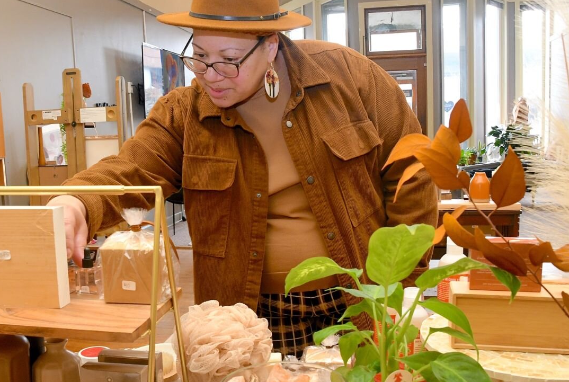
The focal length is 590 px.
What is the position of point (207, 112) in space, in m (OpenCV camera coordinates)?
(-0.23, -0.23, 1.72)

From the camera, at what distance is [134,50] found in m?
7.39

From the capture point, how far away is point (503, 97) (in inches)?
435

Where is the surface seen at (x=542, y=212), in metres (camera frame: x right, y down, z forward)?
(0.26, 0.02, 0.62)

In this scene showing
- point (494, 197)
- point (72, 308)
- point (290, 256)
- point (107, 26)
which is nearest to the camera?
point (494, 197)

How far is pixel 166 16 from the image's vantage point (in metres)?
1.64

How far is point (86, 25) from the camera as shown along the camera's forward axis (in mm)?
6032

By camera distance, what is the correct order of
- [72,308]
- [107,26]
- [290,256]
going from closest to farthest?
[72,308] → [290,256] → [107,26]

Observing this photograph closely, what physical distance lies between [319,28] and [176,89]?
31.1 feet

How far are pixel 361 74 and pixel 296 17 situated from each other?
11.0 inches

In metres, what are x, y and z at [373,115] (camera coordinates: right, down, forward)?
(0.26, -0.23, 1.81)

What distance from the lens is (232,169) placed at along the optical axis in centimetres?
170

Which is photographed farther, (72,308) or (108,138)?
(108,138)

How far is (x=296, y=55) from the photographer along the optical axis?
5.82 ft

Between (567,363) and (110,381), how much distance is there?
2.62ft

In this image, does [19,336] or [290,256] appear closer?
[19,336]

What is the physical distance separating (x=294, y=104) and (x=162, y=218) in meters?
0.84

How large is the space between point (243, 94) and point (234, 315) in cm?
75

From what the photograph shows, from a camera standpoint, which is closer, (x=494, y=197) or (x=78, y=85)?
(x=494, y=197)

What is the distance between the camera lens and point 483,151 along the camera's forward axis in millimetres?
8202

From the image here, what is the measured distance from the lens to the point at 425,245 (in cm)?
59

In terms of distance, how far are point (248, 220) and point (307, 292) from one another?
0.86 feet

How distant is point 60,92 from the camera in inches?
217
